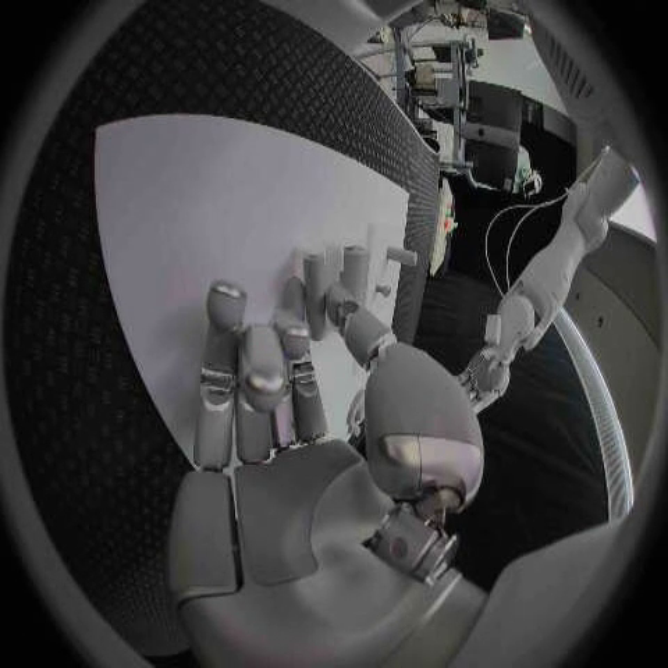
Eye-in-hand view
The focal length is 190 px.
The range from the camera to pixel (363, 249) is fifteen centimetres.
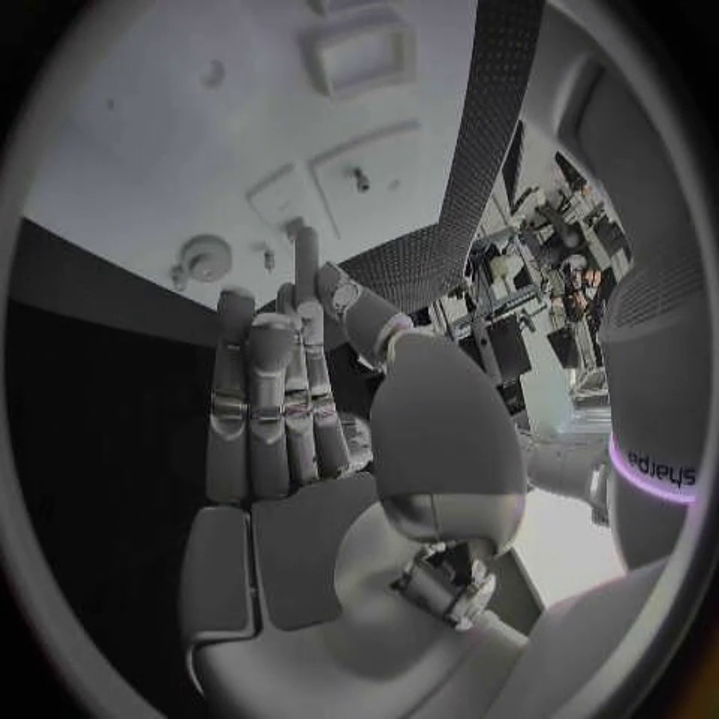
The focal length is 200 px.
The range from the camera to pixel (181, 292) is twenty-one centimetres.
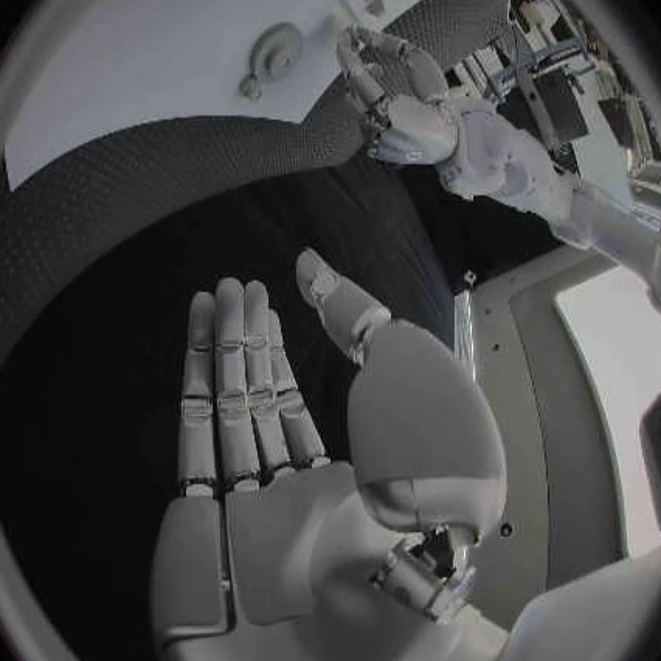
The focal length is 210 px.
The range from the camera to pixel (239, 138) is twenty-three centimetres.
